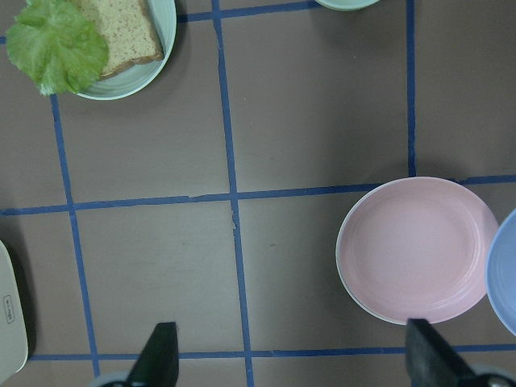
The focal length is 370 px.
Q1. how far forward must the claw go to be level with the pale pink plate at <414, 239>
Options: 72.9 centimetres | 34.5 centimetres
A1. 34.5 centimetres

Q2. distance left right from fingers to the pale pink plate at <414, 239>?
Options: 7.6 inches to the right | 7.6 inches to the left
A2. 7.6 inches to the right

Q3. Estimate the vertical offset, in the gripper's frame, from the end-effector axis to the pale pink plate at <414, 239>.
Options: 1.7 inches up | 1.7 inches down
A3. 1.7 inches down

